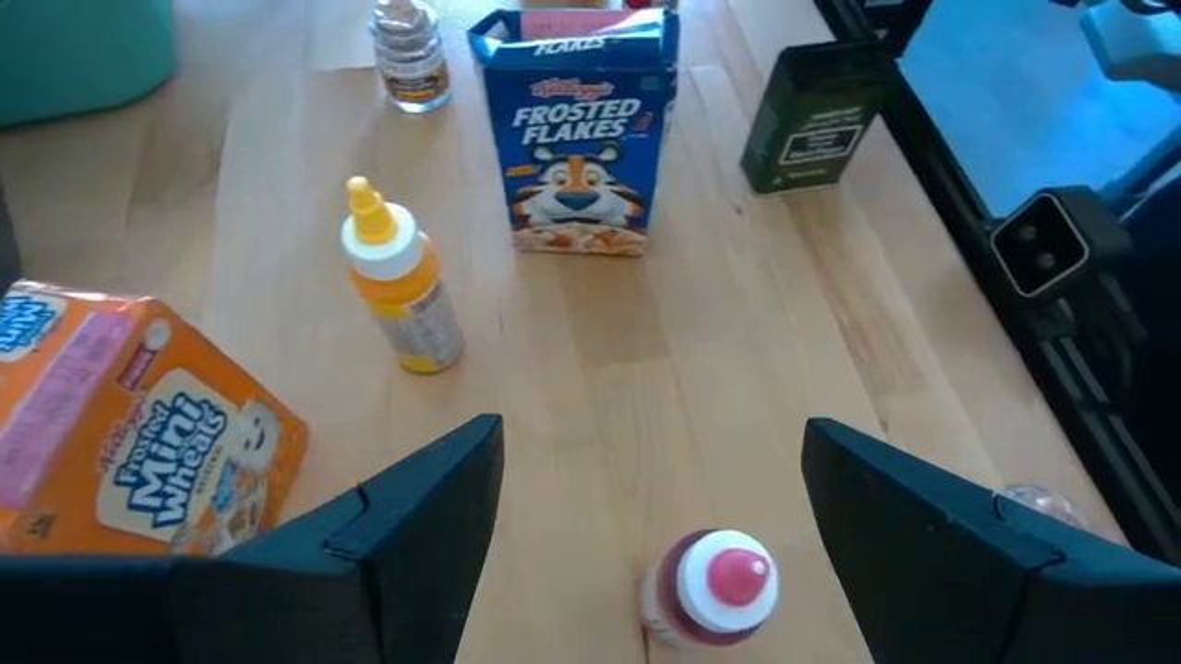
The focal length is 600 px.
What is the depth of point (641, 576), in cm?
25.8
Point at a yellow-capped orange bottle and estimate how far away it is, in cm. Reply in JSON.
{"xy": [399, 277], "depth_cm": 22.7}
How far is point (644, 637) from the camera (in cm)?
24.7
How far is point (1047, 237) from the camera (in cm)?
30.3
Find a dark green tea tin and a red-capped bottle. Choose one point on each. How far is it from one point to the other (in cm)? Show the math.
Dark green tea tin: at (823, 113), depth ≈ 31.1 cm
Red-capped bottle: at (716, 589), depth ≈ 16.6 cm
Gap across the image ≈ 20.6 cm
Depth gap = 31.1 − 16.6 = 14.5 cm
Straight-line distance = √(gap across the image² + depth gap²) = √(20.6² + 14.5²) = 25.2 cm
